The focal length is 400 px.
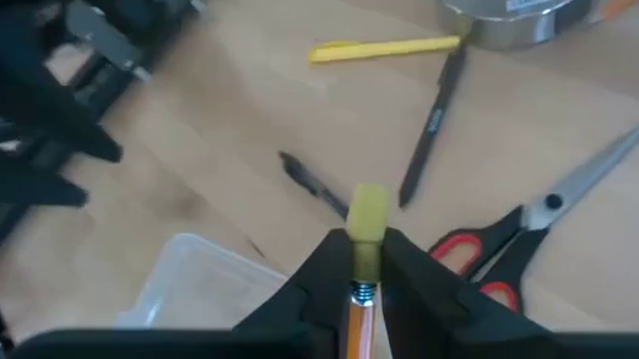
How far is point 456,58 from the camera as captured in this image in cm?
31.4

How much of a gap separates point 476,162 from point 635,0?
163mm

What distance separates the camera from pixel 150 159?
420 mm

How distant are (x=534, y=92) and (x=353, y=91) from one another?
141mm

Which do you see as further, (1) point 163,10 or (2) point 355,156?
(1) point 163,10

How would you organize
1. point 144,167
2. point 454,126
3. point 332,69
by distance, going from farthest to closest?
point 144,167, point 332,69, point 454,126

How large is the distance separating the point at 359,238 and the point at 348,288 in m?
0.020

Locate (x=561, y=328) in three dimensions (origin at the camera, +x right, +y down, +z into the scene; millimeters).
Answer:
(139, 86, 221)

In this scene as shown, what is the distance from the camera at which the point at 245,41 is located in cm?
42.9

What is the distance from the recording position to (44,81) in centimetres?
19.2

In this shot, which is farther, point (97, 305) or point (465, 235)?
point (97, 305)

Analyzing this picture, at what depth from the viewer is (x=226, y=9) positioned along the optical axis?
0.465m

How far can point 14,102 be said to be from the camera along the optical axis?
20.4cm

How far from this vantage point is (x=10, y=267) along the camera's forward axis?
0.447 meters

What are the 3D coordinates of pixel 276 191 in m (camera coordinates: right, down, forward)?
(-0.036, 0.011, 0.338)

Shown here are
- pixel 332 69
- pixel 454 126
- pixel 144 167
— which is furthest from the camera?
pixel 144 167

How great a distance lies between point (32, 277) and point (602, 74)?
21.87 inches

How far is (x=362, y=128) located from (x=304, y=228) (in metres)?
0.095

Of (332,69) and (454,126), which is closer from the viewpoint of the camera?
(454,126)

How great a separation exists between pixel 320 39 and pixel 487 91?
0.169m

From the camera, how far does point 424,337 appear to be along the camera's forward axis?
69 millimetres

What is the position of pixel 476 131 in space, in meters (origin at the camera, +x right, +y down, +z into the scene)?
(0.115, -0.035, 0.288)

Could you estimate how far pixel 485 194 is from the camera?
0.879 ft
